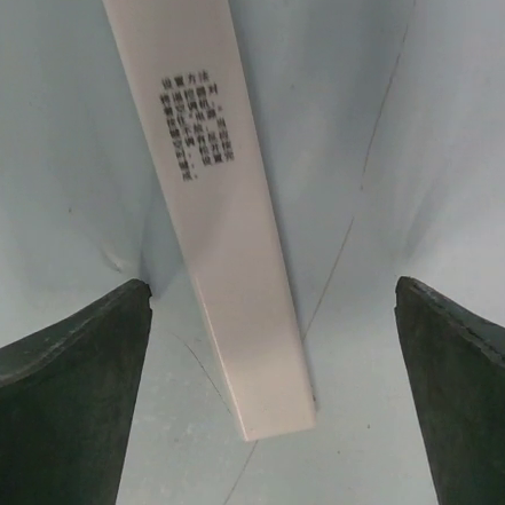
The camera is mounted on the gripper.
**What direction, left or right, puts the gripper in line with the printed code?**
For the printed code, it's left.

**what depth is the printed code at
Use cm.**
I'd estimate 12.9 centimetres.

